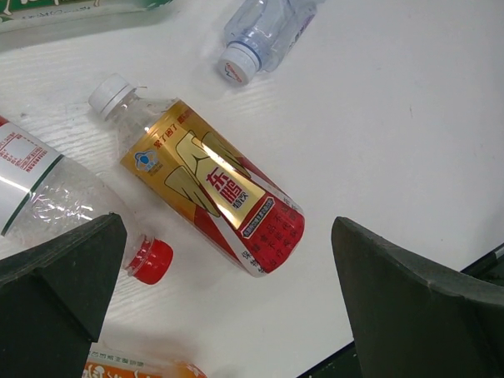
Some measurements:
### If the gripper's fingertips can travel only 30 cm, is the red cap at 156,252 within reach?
Yes.

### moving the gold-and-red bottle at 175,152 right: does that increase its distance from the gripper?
No.

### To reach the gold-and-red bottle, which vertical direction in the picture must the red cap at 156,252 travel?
Up.

